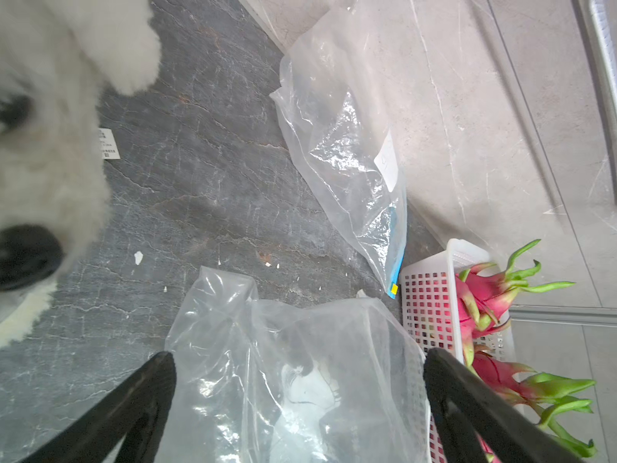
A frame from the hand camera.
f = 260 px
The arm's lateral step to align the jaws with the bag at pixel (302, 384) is 0.1 inches to the right.
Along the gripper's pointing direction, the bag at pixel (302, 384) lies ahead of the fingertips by 4.8 inches.
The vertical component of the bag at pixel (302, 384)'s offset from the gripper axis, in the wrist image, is 7.9 inches down.
